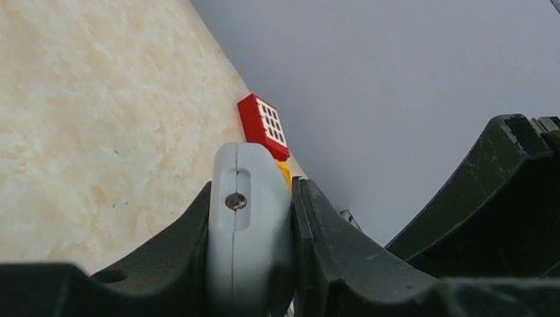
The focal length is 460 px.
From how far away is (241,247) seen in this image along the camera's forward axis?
100 millimetres

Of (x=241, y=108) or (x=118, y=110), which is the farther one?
(x=241, y=108)

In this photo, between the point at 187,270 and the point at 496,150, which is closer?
the point at 187,270

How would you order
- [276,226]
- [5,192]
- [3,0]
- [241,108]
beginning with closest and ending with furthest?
[276,226] → [5,192] → [3,0] → [241,108]

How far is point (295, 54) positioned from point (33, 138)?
0.515m

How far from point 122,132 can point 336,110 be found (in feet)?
1.447

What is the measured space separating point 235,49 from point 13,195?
55.3cm

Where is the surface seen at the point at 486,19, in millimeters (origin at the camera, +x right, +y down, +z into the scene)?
(319, -215, 697)

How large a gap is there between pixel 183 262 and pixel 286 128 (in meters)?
0.764

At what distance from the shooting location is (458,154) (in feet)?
2.559

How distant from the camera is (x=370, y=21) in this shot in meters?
0.742

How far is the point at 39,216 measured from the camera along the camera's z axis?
0.335 m

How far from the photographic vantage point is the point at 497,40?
2.308ft

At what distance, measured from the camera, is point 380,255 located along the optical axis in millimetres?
93

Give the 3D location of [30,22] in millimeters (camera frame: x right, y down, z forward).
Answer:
(-241, -131, 420)

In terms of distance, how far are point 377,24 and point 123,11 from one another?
15.86 inches

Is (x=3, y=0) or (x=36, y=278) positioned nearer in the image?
(x=36, y=278)

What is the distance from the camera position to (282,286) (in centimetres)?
10.3

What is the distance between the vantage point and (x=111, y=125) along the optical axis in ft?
1.470

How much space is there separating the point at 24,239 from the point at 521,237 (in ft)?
1.016

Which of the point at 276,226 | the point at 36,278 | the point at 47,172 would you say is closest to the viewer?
the point at 36,278

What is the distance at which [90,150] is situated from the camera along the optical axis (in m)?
0.409

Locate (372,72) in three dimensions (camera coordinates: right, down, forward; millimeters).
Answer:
(156, -146, 769)
